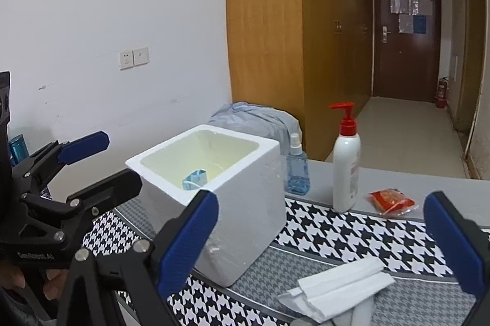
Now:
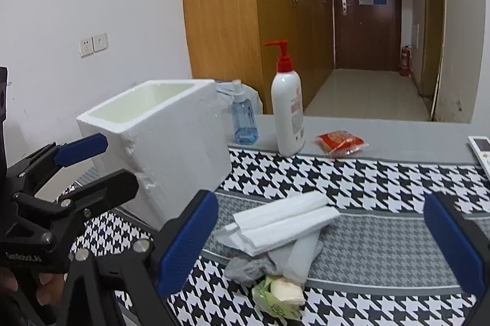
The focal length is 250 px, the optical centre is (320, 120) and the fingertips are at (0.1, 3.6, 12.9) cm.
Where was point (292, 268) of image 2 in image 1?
out of view
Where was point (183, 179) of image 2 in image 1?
[242, 238]
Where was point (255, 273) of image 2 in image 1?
out of view
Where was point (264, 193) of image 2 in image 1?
[319, 251]
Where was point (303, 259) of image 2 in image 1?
[363, 325]
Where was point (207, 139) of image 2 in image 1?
[269, 198]
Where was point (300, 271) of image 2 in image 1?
out of view
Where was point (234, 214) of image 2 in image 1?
[298, 279]
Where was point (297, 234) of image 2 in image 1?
[358, 302]
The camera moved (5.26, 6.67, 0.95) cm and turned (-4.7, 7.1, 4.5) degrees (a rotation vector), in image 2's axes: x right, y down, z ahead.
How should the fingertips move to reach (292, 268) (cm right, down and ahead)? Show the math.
Same point in image 1: out of view, so can't triangulate
Depth ≈ 18.8 cm
Right of the camera ≈ -2.4 cm
Down from the camera ≈ 12.8 cm
From the fingertips = (right, down, depth) - fingertips = (-2.4, 12.8, 18.8) - (0.1, 3.6, 12.9) = (-2.5, 9.2, 5.9) cm
Between the fingers? no
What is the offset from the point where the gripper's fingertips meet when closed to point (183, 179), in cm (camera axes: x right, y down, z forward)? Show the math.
Same point in image 1: (242, 238)
Lens distortion: too large to triangulate
Depth ≈ 28.6 cm
Right of the camera ≈ -18.0 cm
Down from the camera ≈ 7.7 cm
From the fingertips = (right, down, depth) - fingertips = (-18.0, 7.7, 28.6) - (0.1, 3.6, 12.9) = (-18.1, 4.1, 15.7) cm
Between the fingers? no
